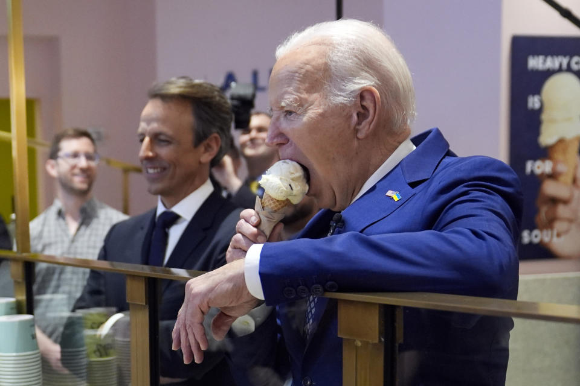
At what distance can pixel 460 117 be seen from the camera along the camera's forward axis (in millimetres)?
3693

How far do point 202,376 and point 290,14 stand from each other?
13.1 feet

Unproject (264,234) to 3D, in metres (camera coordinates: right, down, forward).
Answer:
(-0.05, 0.08, 1.43)

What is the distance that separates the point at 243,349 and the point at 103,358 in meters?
0.46

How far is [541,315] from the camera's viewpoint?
912mm

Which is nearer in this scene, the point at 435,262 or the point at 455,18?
the point at 435,262

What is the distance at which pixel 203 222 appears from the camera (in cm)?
229

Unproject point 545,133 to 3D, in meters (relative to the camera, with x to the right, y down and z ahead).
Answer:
(1.27, -0.30, 3.70)

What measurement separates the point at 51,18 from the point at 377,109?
5166 millimetres

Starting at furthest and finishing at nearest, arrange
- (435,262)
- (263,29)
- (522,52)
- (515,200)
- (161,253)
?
(263,29)
(522,52)
(161,253)
(515,200)
(435,262)

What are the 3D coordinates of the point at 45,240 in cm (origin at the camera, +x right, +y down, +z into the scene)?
(-130, 25, 396)

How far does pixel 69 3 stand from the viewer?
6.10 m

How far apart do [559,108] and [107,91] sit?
3.83 m

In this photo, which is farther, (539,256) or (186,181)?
(539,256)

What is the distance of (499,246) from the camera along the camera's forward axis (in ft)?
3.69

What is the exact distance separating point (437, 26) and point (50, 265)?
2.51 meters

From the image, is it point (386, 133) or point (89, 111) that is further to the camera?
point (89, 111)

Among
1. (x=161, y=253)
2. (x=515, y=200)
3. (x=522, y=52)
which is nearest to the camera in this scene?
(x=515, y=200)

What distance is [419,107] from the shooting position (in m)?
3.76

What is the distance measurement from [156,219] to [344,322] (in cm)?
143

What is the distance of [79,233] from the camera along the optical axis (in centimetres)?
398

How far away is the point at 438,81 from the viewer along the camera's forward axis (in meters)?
3.73

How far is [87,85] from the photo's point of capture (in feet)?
20.2
